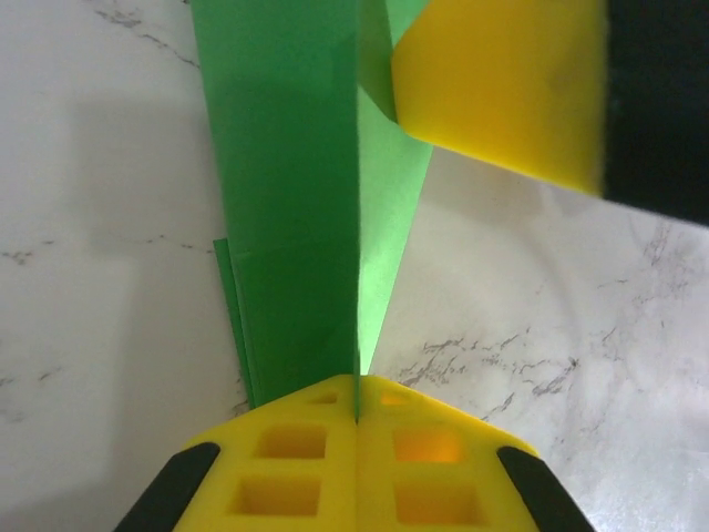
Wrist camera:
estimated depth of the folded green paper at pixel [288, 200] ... 8.9 cm
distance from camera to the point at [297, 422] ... 7.1 cm
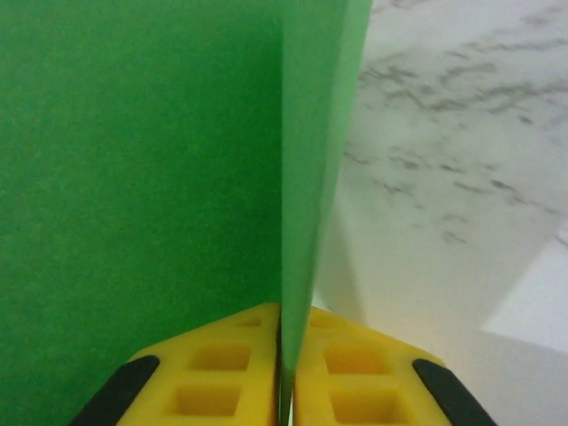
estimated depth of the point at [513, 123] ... 7.3 cm
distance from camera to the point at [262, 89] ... 10.7 cm
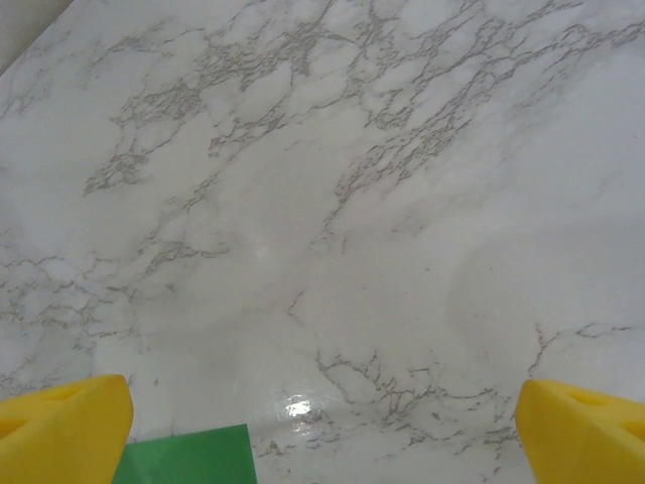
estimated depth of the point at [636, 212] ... 13.8 cm
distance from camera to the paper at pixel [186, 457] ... 21.1 cm
